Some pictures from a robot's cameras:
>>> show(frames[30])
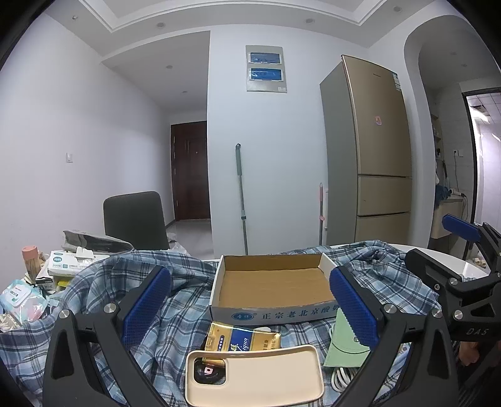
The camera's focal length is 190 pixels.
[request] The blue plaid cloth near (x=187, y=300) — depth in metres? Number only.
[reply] 0.322
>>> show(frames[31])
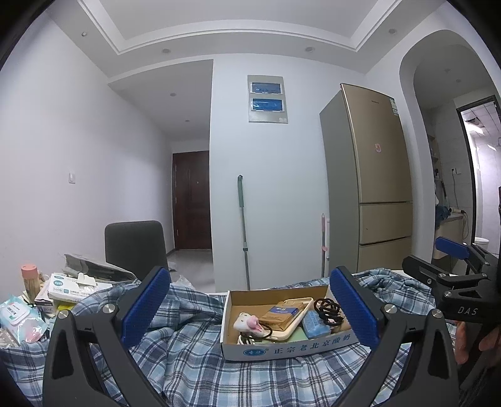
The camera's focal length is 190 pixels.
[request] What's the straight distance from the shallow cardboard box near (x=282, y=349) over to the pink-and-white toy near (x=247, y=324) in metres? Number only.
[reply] 0.073
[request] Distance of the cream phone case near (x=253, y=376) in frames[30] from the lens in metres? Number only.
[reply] 0.153
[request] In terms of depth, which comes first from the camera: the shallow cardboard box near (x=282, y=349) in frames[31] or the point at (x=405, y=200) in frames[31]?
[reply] shallow cardboard box near (x=282, y=349) in frames[31]
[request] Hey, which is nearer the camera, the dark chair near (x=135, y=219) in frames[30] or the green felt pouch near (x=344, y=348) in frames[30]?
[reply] green felt pouch
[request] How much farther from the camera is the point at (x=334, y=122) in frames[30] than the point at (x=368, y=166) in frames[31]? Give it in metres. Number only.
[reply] 0.205
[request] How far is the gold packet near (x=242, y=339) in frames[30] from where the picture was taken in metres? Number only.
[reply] 0.194
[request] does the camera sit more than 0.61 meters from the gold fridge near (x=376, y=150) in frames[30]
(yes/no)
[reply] Yes.
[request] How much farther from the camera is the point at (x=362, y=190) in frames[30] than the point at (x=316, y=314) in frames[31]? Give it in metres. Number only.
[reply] 0.705
